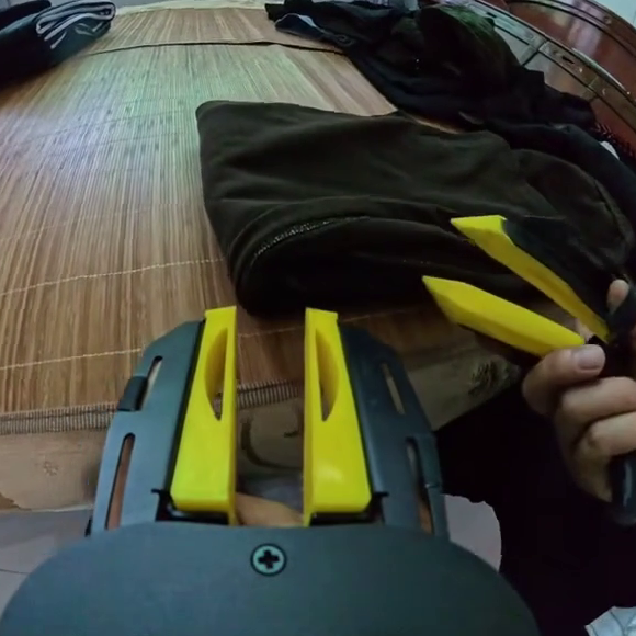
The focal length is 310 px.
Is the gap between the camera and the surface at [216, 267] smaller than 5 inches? No.
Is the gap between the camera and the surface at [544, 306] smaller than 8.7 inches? No.
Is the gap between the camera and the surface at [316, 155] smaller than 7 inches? No.
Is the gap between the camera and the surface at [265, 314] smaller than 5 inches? No.
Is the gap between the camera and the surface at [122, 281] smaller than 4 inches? No.
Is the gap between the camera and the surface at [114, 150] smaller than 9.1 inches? No.
